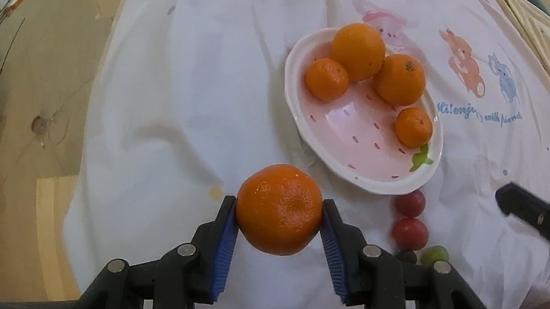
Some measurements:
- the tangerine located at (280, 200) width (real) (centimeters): 3.9
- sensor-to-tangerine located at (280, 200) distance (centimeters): 10.0
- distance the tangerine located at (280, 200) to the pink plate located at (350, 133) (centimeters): 16.1
